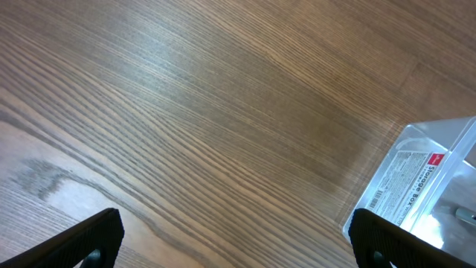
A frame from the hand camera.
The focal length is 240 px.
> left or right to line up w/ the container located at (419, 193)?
right
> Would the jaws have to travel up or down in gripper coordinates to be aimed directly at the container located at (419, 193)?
down
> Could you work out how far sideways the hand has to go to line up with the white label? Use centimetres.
right 17.2 centimeters
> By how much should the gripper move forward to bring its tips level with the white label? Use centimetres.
12.8 centimeters
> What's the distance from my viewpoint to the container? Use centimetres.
21.2 centimeters
